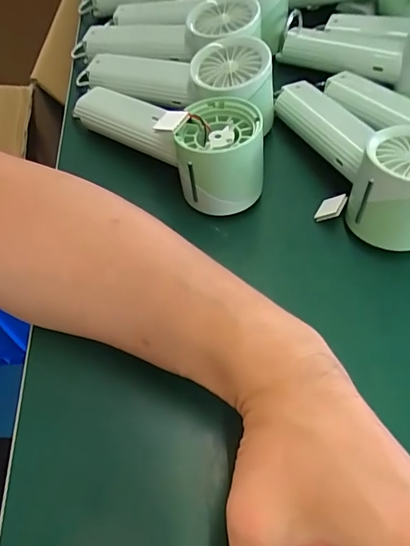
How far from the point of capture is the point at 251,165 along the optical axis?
11.65 inches

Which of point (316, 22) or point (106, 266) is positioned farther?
point (316, 22)

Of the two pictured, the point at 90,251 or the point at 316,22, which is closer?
the point at 90,251

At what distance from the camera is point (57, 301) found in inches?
9.31

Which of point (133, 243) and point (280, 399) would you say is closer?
point (280, 399)

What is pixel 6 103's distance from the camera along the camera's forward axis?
1.499 feet

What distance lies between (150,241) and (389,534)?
16.6 cm

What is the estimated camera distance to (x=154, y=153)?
34.4 centimetres

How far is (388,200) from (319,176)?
69 mm

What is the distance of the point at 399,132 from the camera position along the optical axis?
301 millimetres

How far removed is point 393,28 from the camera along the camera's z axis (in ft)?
1.324

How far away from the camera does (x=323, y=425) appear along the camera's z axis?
179mm

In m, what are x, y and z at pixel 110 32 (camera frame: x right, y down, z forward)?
(-0.092, -0.232, 0.418)

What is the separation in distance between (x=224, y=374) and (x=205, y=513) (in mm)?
88

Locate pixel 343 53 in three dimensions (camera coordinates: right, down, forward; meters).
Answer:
(0.120, -0.191, 0.387)

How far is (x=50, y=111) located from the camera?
47.5 centimetres

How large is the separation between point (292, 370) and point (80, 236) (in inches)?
5.27

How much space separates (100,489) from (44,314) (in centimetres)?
10.8

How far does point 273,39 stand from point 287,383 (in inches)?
13.92

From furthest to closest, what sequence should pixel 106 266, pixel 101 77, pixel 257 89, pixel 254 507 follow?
pixel 101 77
pixel 257 89
pixel 106 266
pixel 254 507

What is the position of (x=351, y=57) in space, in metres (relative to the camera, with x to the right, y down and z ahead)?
(0.126, -0.187, 0.386)

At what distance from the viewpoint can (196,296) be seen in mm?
214

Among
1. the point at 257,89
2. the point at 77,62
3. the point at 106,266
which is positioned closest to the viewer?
the point at 106,266
